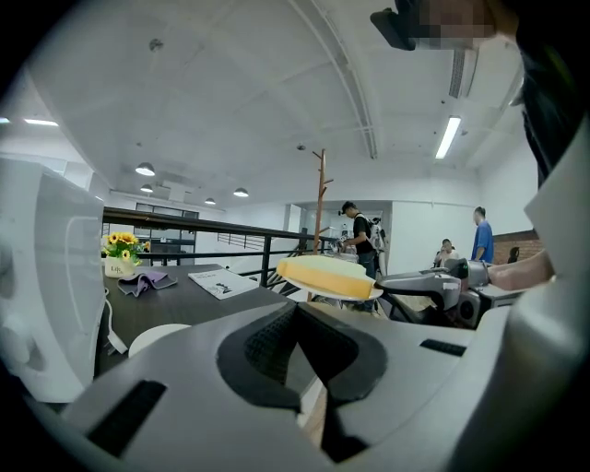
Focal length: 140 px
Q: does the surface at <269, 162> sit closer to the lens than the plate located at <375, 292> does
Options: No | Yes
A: No
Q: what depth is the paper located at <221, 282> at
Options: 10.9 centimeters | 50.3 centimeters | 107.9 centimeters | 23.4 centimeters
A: 50.3 centimeters
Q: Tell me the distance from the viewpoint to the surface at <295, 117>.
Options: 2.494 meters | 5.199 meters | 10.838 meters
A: 2.494 meters
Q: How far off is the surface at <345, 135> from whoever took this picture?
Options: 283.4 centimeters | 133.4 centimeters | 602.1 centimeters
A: 283.4 centimeters
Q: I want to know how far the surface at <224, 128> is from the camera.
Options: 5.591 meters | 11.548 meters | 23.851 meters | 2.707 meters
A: 2.707 meters
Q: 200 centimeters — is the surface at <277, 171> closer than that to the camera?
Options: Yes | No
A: No
